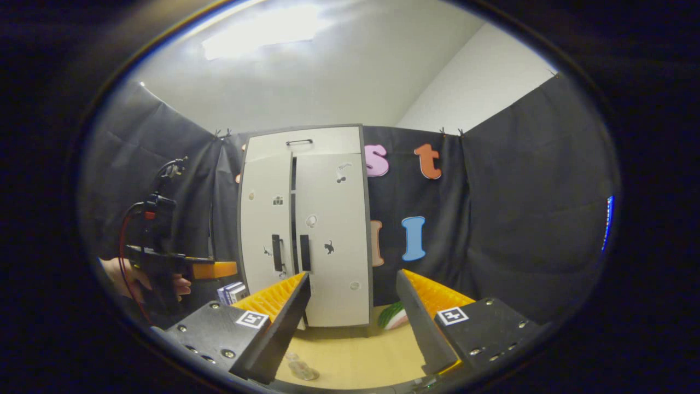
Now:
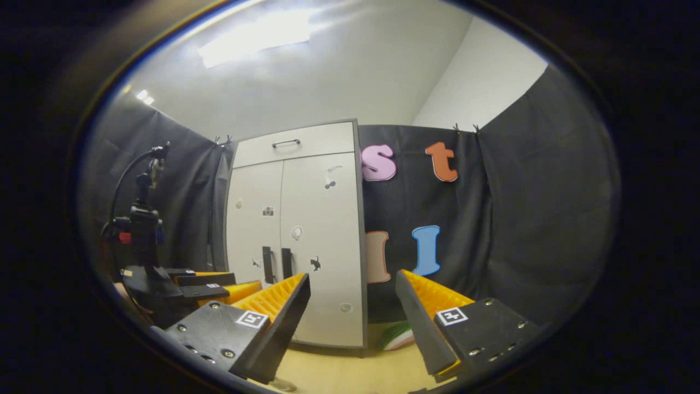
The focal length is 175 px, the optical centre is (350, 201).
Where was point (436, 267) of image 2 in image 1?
[422, 253]
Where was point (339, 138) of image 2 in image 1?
[348, 140]
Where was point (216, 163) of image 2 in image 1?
[216, 156]
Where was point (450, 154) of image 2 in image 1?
[436, 155]
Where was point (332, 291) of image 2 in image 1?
[342, 272]
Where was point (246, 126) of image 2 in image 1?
[238, 119]
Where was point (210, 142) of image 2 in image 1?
[211, 135]
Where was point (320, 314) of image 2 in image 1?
[332, 292]
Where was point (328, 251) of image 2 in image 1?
[339, 238]
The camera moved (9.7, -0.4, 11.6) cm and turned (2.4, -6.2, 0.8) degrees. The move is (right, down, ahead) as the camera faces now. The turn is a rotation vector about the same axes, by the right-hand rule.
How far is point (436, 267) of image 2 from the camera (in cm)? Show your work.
Same point in image 1: (422, 253)
Lens distortion: too large to triangulate
Estimated depth ≈ 80.3 cm
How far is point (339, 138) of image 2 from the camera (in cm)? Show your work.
Same point in image 1: (348, 140)
Lens distortion: too large to triangulate
Estimated depth ≈ 59.0 cm
